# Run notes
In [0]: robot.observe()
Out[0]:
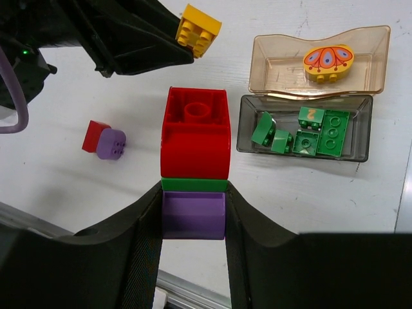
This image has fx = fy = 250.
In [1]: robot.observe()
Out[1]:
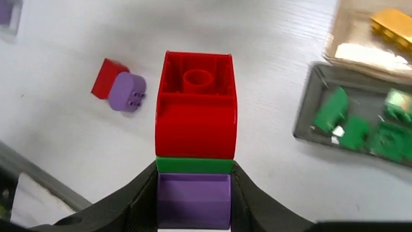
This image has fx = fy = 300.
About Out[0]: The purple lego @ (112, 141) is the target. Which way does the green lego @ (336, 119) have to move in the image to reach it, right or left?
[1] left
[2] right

1

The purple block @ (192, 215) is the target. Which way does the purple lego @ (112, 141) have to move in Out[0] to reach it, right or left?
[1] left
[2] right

2

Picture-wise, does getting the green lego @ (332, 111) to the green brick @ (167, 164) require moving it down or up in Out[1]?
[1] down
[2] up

1

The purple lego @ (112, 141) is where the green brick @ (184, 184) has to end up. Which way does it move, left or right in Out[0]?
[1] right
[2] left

2

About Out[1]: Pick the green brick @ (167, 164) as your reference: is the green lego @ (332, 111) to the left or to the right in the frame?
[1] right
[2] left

1

